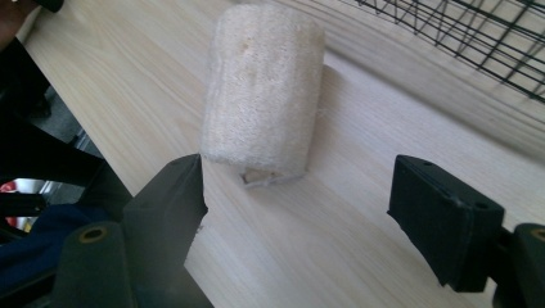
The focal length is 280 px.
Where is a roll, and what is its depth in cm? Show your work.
Location: (262, 90)
Endpoints: (209, 89), (318, 101)
Span in the image = sqrt((318 - 209)^2 + (101 - 89)^2) = 110 px
Actual span ≈ 5.6 cm
Distance = focal length * actual span / span in the image = 280 * 5.6 / 110 = 14.3 cm
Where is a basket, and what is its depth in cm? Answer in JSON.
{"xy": [477, 31], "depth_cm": 14.9}
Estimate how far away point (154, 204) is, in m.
0.07
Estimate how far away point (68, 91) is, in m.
0.28
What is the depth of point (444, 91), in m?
0.15
